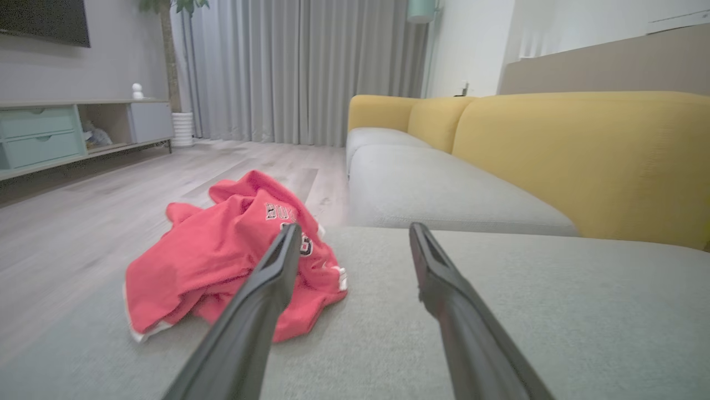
Input: What is the range offset of the point at x=347, y=64 behind the point at x=621, y=99?
Output: 268.4 centimetres
Input: distance camera the point at x=343, y=49
Output: 330.4 centimetres
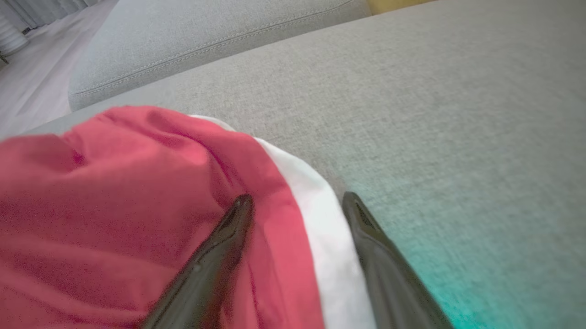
Input: distance camera the point at x=50, y=102
Output: 115.7 centimetres
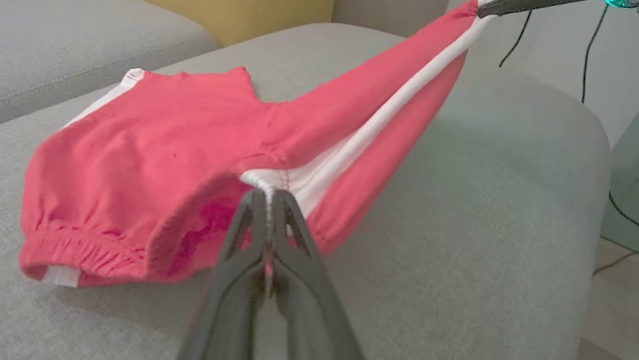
Input: distance camera the point at x=265, y=0
Output: 70.7 centimetres
